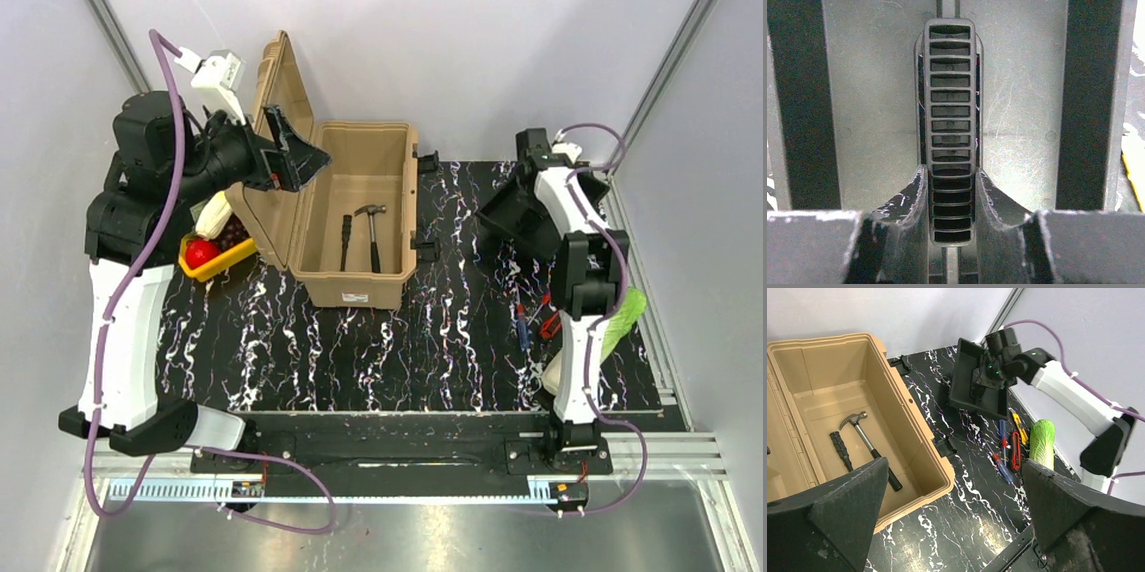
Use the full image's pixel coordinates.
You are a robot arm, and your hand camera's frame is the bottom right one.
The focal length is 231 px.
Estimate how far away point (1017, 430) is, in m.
0.860
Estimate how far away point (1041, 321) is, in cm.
82.4
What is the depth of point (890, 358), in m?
0.798
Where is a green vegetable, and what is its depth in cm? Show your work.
Location: (1041, 443)
Edge pixels: (1030, 443), (1054, 444)
Span in the image = sqrt((1054 - 1030)^2 + (444 - 443)^2) = 24 px
Actual span ≈ 8.0 cm
Depth = focal length * actual span / span in the image = 231 * 8.0 / 24 = 77.0 cm
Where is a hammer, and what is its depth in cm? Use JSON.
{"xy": [861, 433], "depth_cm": 62.3}
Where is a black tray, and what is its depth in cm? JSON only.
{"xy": [968, 388], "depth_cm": 79.3}
